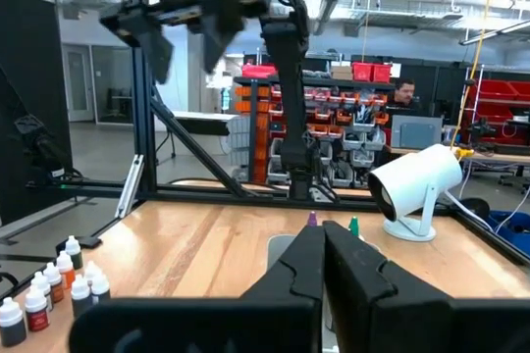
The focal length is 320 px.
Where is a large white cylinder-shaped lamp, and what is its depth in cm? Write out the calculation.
Pixel: (408, 181)
Opposite edges: (380, 211), (460, 181)
Span in pixels = sqrt((460 - 380)**2 + (211 - 181)**2) = 85 px
Actual span ~ 15.9 cm
Depth = focal length * actual span / span in pixels = 320 * 15.9 / 85 = 59.9 cm
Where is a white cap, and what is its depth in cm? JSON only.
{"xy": [80, 292], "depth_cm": 35.5}
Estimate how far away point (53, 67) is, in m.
2.381
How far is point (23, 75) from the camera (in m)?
2.143
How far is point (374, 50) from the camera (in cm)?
456.9
